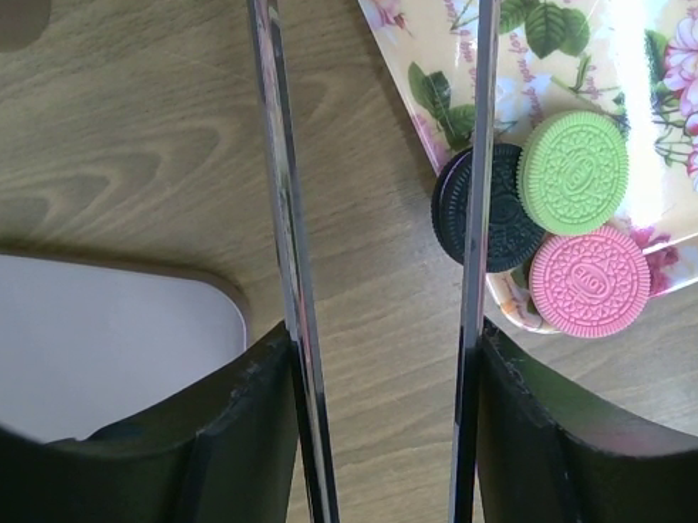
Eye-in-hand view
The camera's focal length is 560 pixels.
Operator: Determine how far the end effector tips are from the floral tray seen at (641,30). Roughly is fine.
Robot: 5 inches
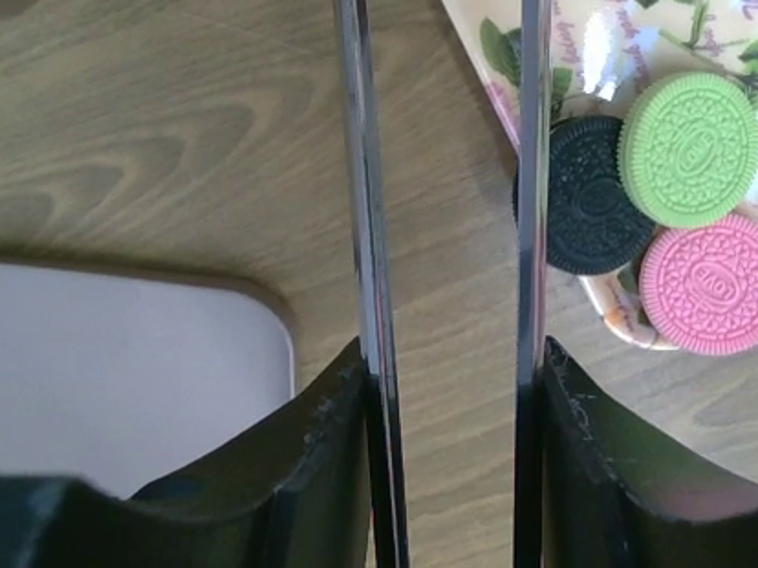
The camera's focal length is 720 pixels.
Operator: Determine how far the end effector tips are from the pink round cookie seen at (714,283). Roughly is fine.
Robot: 4 inches
